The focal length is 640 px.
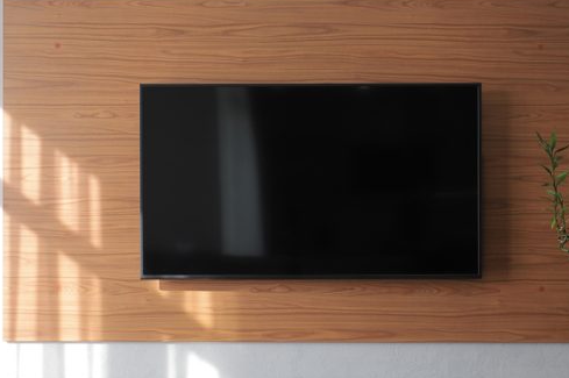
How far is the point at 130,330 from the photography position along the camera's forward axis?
7.86 feet

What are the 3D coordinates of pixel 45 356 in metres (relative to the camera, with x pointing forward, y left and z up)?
(2.42, 0.90, -0.63)

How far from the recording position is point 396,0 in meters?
2.42

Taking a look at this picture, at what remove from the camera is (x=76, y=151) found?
243 cm

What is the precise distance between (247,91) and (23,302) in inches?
45.3

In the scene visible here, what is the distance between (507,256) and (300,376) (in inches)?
35.3

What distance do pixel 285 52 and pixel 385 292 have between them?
0.97 meters

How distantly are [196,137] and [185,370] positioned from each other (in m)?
0.87

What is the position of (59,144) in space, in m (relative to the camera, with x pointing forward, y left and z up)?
(2.43, 0.84, 0.17)

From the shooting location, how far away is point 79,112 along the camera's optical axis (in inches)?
95.8

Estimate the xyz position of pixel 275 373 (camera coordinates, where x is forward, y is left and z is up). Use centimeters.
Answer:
(239, 3, -69)

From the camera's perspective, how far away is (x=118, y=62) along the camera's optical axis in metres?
2.44

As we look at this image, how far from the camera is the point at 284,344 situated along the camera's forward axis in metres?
2.39

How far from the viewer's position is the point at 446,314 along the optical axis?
7.75 feet

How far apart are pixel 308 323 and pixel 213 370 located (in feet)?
1.31

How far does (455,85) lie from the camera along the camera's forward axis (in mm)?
2314

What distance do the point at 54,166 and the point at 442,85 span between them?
1474mm

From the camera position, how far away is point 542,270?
2.36 meters
